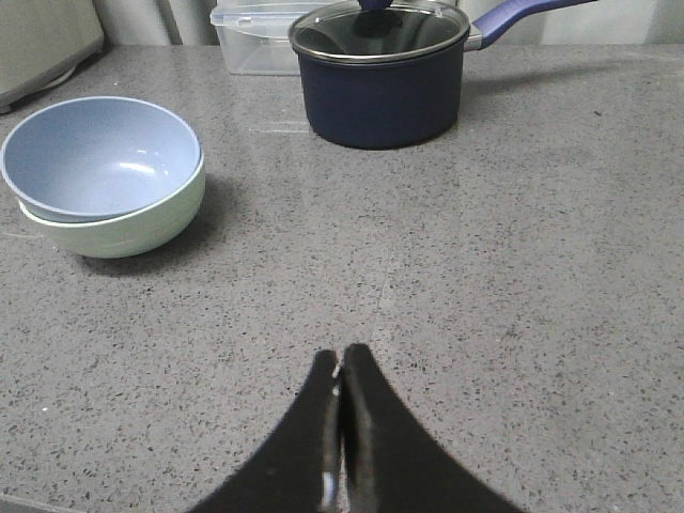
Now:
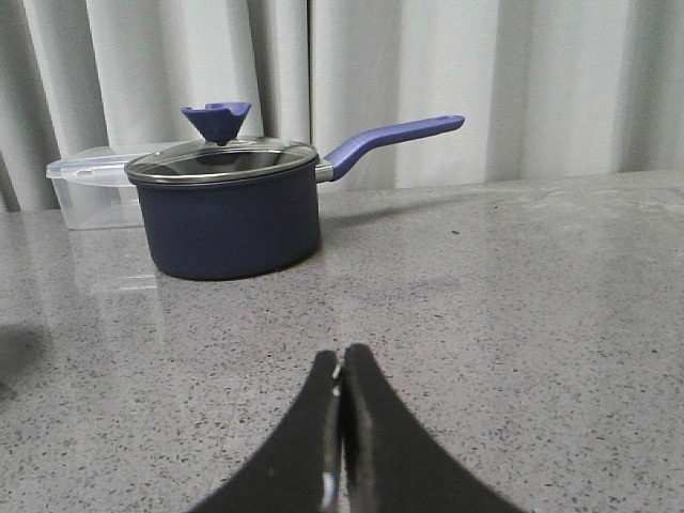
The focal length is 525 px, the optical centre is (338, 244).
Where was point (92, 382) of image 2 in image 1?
[278, 236]
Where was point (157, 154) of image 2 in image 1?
[316, 21]
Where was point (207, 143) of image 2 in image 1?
[363, 10]
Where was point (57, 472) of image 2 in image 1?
[267, 305]
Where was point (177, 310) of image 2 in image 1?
[334, 177]
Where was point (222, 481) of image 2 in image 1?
[380, 330]
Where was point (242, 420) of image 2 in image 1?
[391, 286]
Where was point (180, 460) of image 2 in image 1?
[349, 310]
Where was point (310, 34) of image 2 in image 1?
out of view
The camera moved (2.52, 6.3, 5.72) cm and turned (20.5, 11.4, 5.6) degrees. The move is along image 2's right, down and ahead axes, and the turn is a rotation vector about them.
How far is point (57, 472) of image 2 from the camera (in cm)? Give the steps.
Match in image 1: (267, 305)
Lens distortion: small
Without the rotation = (267, 305) rotated by (-20.5, -11.4, -5.6) degrees = (157, 536)
Parallax in x = 157 − 57 = 100 px
Pixels from centre = 157 − 338 = -181 px
Depth = (focal length × move right − pixels from centre × move ahead) / parallax = (525 × 2.52 − (-181) × 5.72) / 100 = (1323 − (-1035.32)) / 100 = 2358.32 / 100 = 23.6 cm
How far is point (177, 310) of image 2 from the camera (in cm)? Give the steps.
Match in image 1: (334, 177)
Lens distortion: small
Without the rotation = (334, 177) rotated by (-20.5, -11.4, -5.6) degrees = (229, 375)
Parallax in y = 375 − 310 = 65 px
Pixels from centre = 375 − 244 = 131 px
Depth = (focal length × move down − pixels from centre × move ahead) / parallax = (525 × 6.3 − 131 × 5.72) / 65 = (3307.5 − 749.32) / 65 = 2558.18 / 65 = 39.4 cm
